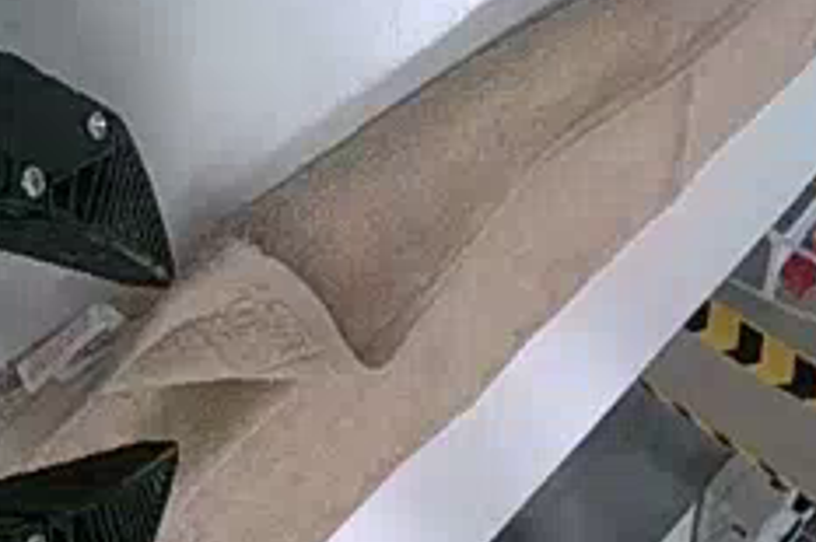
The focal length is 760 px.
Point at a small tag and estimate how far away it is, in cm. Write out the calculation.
Position in the image: (57, 358)
Edge pixels: (25, 383), (121, 312)
Size in the image = √((121 - 25)² + (383 - 312)²) = 119 px
True size ≈ 4.2 cm
Depth = focal length × true size / size in the image = 760 × 4.2 / 119 = 26.8 cm
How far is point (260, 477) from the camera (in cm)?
37.0
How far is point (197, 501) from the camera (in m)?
0.346
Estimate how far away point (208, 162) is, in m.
0.292
